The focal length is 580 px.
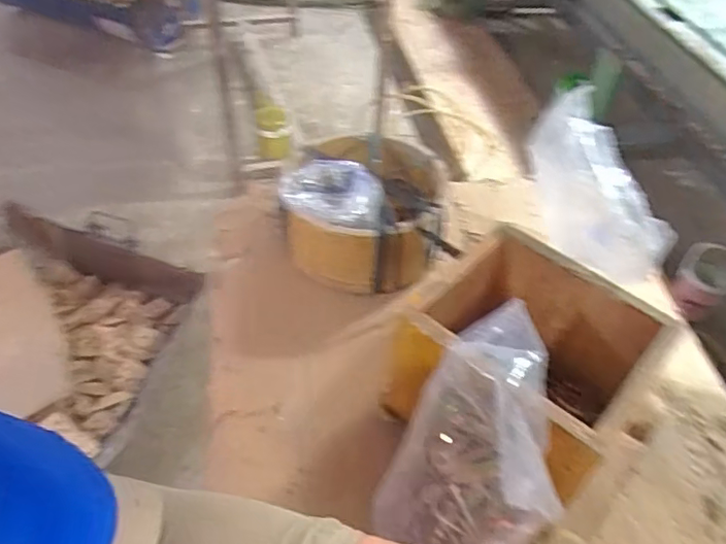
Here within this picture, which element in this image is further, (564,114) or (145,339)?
(145,339)

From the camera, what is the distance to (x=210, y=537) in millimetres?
347

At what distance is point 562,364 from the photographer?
2.207 feet

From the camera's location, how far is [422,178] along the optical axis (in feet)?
2.71

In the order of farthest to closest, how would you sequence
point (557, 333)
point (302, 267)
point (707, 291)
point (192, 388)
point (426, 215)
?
point (707, 291)
point (192, 388)
point (302, 267)
point (426, 215)
point (557, 333)

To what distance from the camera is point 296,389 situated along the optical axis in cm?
68.5

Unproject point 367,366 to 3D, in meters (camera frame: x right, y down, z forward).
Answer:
(0.006, 0.113, 0.703)

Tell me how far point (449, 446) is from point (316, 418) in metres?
0.21

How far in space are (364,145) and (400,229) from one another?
195mm

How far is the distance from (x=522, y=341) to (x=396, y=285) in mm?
326

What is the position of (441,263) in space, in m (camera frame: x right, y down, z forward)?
(0.111, -0.012, 0.814)

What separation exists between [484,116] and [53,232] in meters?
1.70

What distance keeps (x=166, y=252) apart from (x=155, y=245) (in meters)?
0.07

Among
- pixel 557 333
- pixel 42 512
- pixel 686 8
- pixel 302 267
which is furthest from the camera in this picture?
pixel 686 8

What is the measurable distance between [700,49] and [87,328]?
194.2cm

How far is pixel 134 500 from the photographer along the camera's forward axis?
34.6 centimetres

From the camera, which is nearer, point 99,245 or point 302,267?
point 302,267

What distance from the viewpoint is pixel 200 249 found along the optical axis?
1998 millimetres

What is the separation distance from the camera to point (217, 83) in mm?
2681

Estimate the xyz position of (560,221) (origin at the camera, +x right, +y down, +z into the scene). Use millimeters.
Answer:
(252, -65, 736)

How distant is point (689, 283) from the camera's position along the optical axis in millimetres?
1856

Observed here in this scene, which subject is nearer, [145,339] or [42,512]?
[42,512]

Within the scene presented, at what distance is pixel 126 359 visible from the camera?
1.57 meters
